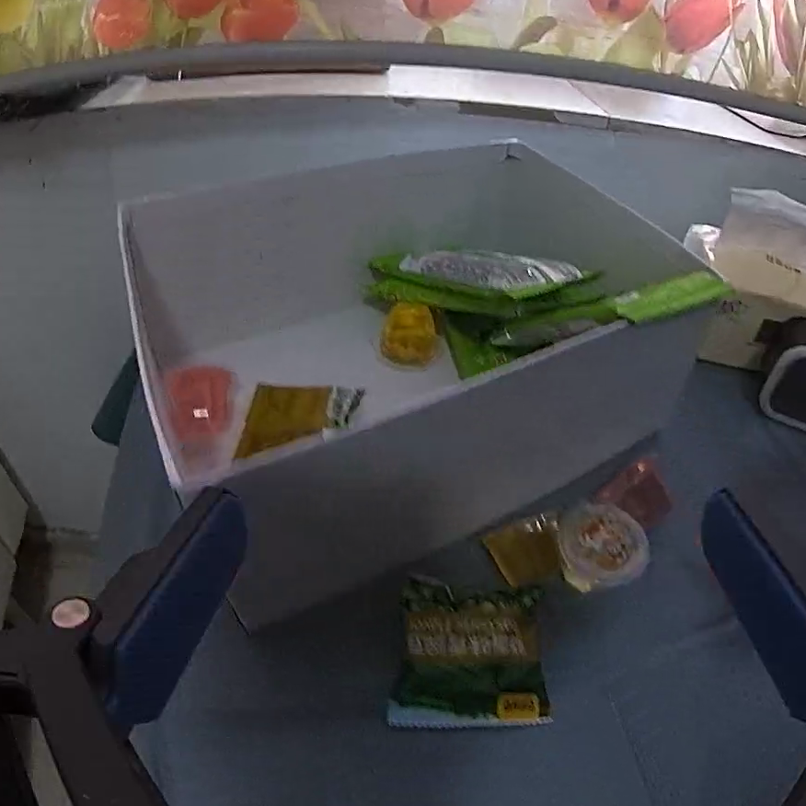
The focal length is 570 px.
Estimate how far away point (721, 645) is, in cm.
24.3
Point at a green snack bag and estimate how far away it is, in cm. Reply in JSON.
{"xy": [470, 655], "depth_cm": 21.6}
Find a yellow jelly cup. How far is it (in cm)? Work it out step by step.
Location: (406, 333)
Opposite edges: (405, 367), (414, 304)
Size in pixels = sqrt((414 - 405)^2 + (367 - 304)^2) = 64 px
True size: about 4.2 cm
Depth = focal length * true size / size in pixels = 570 * 4.2 / 64 = 37.4 cm
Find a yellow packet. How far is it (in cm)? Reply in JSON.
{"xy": [282, 420], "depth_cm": 30.2}
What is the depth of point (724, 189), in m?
0.554
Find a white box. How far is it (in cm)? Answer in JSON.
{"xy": [452, 457], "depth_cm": 22.0}
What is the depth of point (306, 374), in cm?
35.3
